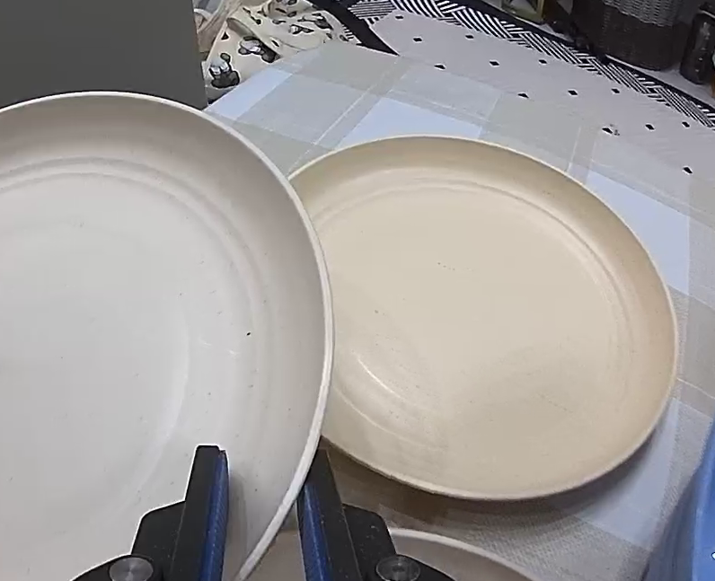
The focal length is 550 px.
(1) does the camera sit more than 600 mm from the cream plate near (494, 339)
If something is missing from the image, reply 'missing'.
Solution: Nope.
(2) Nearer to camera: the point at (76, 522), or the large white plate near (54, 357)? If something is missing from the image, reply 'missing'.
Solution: point at (76, 522)
